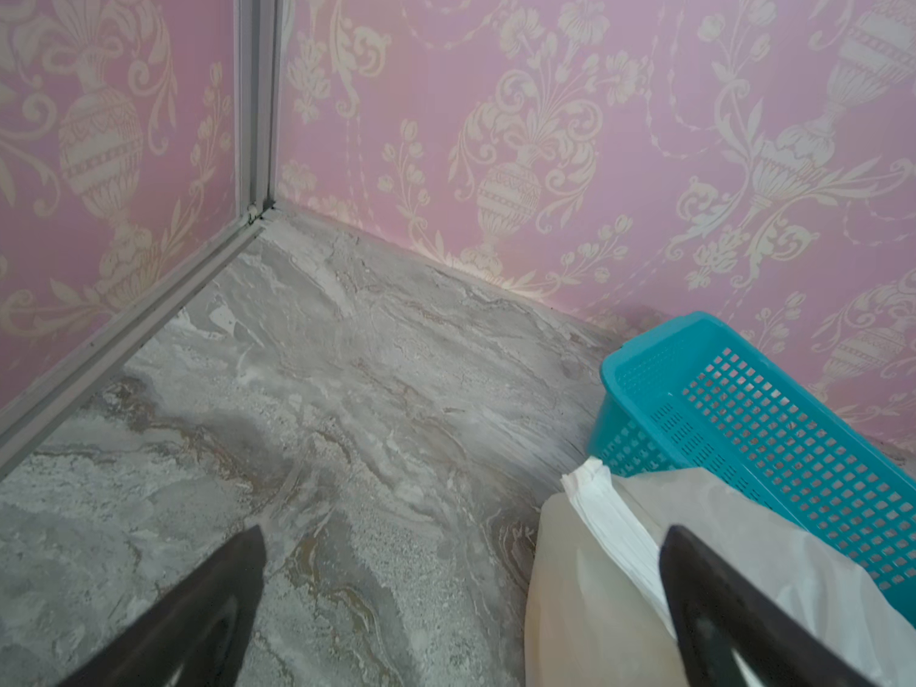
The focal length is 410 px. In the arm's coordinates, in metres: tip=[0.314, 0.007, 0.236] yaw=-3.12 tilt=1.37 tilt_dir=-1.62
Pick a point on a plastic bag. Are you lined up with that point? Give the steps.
Plastic bag: at (598, 630)
Spot straight below the gripper: below the image
Offset right in the image ≈ 0.135 m
Offset up in the image ≈ 0.033 m
Image right, in the arm's axes = (cos(yaw), sin(yaw)) = (cos(-3.12), sin(-3.12)) = (-1.000, -0.022)
Image up, in the arm's axes = (-sin(yaw), cos(yaw)) = (0.022, -1.000)
Move = offset right × image right + offset up × image up = 0.135 × (-1.000, -0.022) + 0.033 × (0.022, -1.000) = (-0.134, -0.036) m
Target = tip + move = (0.314, 0.007) + (-0.134, -0.036) = (0.180, -0.029) m
Length of the move = √((-0.134)² + (-0.036)²) = 0.139 m
Lined up (within 0.02 m)? 0.139 ≥ 0.02, so no
